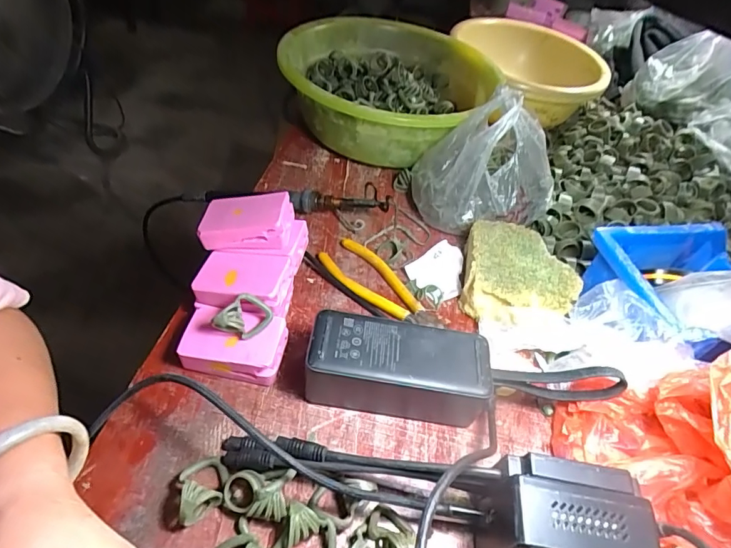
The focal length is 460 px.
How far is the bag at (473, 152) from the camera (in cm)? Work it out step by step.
Opposite edges: (499, 85), (499, 220)
Real size ≈ 13.8 cm
Apparent size = 220 - 85 = 135 px
Depth = focal length · real size / apparent size = 460 · 13.8 / 135 = 47.0 cm
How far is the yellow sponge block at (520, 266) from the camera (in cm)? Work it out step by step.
Opposite edges: (463, 281), (582, 281)
Real size ≈ 11.1 cm
Apparent size = 582 - 463 = 119 px
Depth = focal length · real size / apparent size = 460 · 11.1 / 119 = 42.9 cm
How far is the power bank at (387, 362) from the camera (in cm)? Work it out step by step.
Opposite edges: (305, 357), (493, 388)
Real size ≈ 14.1 cm
Apparent size = √((493 - 305)² + (388 - 357)²) = 191 px
Depth = focal length · real size / apparent size = 460 · 14.1 / 191 = 34.0 cm
